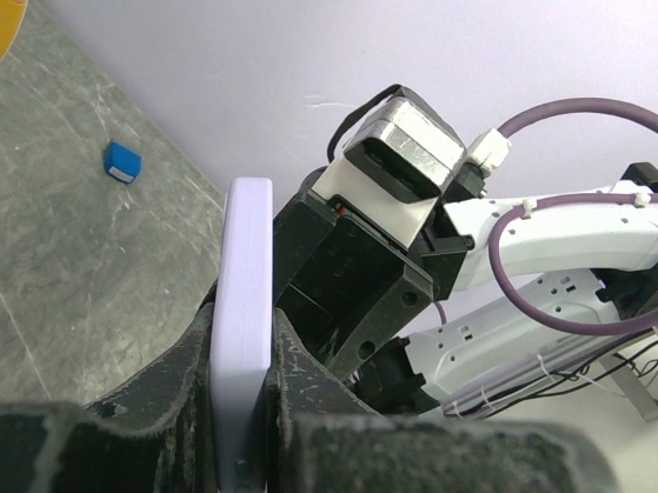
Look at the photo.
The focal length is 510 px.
Out of the point at (533, 17) and the point at (211, 413), which one is the farther away?
point at (533, 17)

Which of these two is further from the camera: the point at (187, 26), the point at (457, 160)?
point at (187, 26)

Need depth of the point at (558, 257) from the camera. [centimeters]
41.7

So how far away from us is the point at (572, 65) in this picture? [centimeters]
70.3

Depth reading at the point at (65, 187)? [centimeters]
52.7

How far from the point at (572, 65) is the point at (533, 17)? [centimeters]
8.2

What is the distance between the point at (457, 160) and the point at (65, 187), measured point to point? [centimeters]
45.7

